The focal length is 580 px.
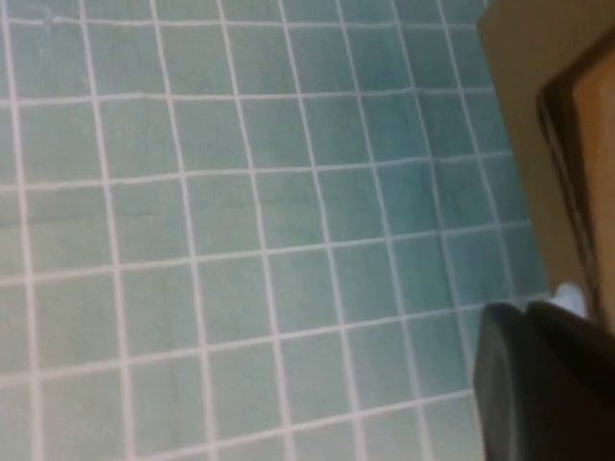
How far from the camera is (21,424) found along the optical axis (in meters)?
0.28

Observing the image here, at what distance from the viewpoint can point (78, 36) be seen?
1.117 ft

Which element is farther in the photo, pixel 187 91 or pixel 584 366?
pixel 187 91

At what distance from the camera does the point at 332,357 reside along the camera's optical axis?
1.101 feet

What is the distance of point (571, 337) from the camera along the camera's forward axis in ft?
0.30

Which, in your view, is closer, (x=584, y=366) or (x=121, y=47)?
(x=584, y=366)

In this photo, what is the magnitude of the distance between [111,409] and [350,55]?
26.1 cm

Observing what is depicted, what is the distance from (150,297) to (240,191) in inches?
3.16

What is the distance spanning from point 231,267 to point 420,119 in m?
0.16

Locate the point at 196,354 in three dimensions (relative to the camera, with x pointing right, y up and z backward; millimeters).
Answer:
(-56, -63, -313)

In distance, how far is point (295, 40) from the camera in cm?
37.9

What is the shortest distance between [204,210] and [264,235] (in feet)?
0.12

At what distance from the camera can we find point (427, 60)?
401 millimetres

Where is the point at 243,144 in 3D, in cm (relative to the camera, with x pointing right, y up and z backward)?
(-3.4, 5.6, -35.1)

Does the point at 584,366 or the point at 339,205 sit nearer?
the point at 584,366

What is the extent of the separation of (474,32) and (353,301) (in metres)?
0.22

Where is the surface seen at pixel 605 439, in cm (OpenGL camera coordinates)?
(2.4, -1.6, -4.6)

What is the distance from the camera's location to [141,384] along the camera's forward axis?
0.30 metres

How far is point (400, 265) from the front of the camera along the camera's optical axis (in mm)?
360

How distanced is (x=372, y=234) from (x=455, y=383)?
0.344ft

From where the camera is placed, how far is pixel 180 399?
1.001 ft
